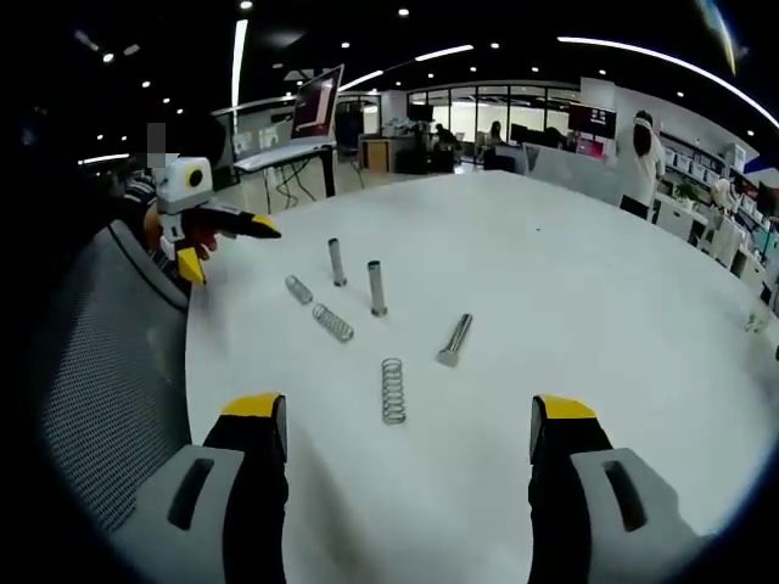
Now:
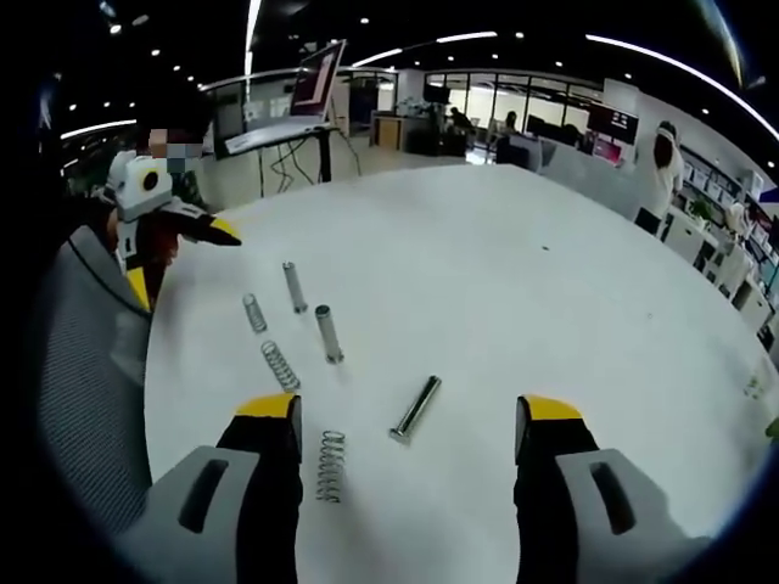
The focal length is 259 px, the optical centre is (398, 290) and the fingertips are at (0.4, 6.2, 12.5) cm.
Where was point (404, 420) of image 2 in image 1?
[451, 343]
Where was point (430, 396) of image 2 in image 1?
[466, 327]
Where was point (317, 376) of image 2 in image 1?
[366, 325]
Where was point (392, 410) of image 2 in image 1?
[437, 341]
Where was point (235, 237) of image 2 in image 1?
[276, 231]
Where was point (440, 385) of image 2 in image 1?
[471, 320]
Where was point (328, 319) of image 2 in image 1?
[378, 272]
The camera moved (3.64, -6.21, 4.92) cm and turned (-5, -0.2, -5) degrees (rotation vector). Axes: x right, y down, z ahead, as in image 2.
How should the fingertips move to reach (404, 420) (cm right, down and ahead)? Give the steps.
In image 1: (451, 343)
Lens distortion: too large to triangulate
Estimated depth ≈ 17.0 cm
Right of the camera ≈ 0.5 cm
Down from the camera ≈ 9.4 cm
Offset = (right, down, depth) − fingertips = (0.5, 9.4, 17.0) − (0.4, 6.2, 12.5) = (0.1, 3.2, 4.5) cm
Between the fingers? no
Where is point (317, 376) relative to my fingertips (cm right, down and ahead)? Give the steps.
In image 1: (366, 325)
Lens distortion: too large to triangulate
Estimated depth ≈ 20.1 cm
Right of the camera ≈ -6.8 cm
Down from the camera ≈ 7.2 cm
Offset = (right, down, depth) − fingertips = (-6.8, 7.2, 20.1) − (0.4, 6.2, 12.5) = (-7.2, 1.0, 7.6) cm
Between the fingers? no
